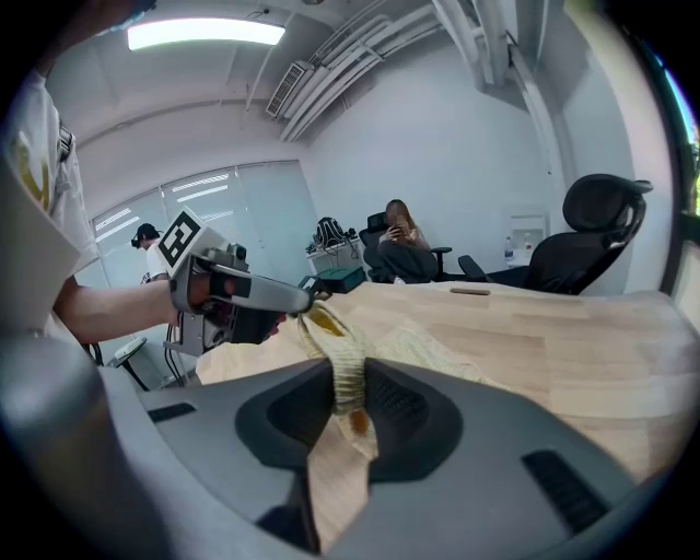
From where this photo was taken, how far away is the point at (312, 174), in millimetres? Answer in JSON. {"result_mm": 2558}
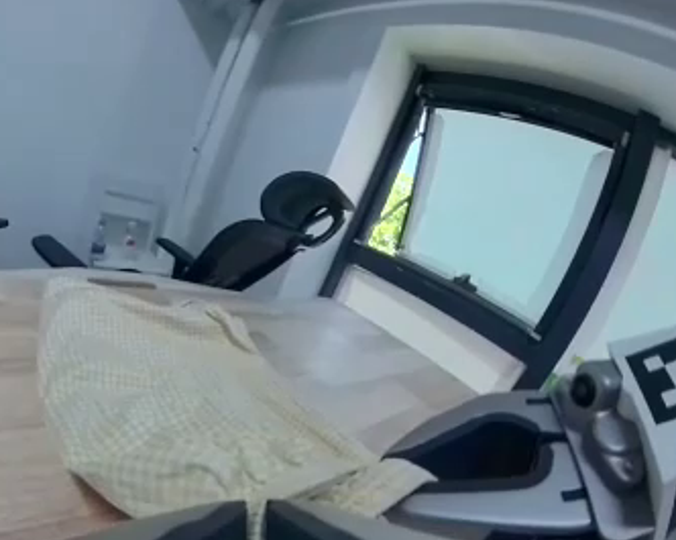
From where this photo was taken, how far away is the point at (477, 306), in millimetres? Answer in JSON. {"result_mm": 1130}
